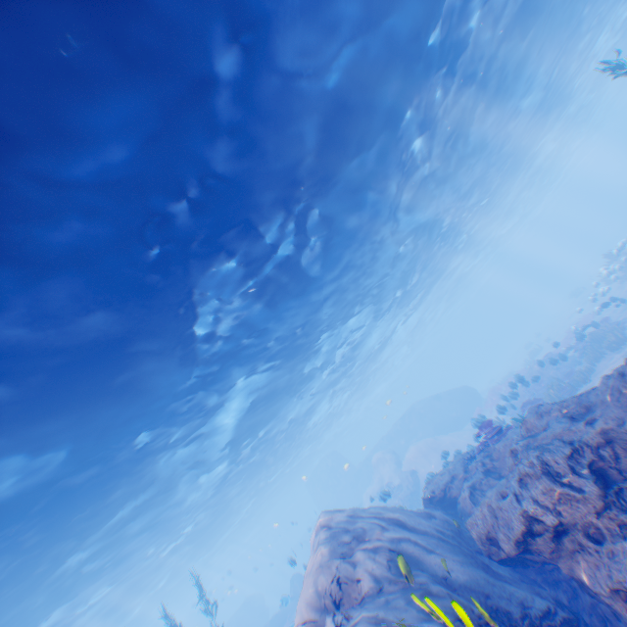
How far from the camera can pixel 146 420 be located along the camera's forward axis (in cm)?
1245

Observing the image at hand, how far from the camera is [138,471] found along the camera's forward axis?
14.5m

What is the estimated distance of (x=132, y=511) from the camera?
55.0 feet

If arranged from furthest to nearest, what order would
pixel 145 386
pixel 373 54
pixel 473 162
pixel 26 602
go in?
pixel 473 162 → pixel 26 602 → pixel 145 386 → pixel 373 54

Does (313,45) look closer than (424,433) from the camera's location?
Yes

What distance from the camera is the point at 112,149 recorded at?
6.05 meters

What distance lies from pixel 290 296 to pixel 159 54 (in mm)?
9680

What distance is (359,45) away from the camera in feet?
28.0

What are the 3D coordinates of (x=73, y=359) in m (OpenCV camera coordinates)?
(-6.38, 1.21, 8.35)

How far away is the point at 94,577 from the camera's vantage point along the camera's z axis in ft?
61.2

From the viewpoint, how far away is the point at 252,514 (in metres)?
46.0

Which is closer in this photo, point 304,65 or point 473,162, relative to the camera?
point 304,65

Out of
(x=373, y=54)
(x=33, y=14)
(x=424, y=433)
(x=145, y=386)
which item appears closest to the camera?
(x=33, y=14)

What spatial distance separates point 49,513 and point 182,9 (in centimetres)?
1620

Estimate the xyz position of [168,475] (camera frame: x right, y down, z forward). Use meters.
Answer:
(-7.90, 8.86, 17.14)

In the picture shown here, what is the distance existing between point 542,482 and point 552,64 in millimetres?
25140

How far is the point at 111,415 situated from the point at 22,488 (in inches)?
125

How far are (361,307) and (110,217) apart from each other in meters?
17.4

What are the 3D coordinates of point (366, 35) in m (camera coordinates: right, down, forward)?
(1.45, -7.55, 8.52)

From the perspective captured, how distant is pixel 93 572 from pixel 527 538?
2345cm

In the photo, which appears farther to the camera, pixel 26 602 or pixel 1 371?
pixel 26 602

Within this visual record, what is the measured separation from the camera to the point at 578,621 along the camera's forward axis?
5.83 metres

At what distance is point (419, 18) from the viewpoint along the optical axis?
9.46 meters
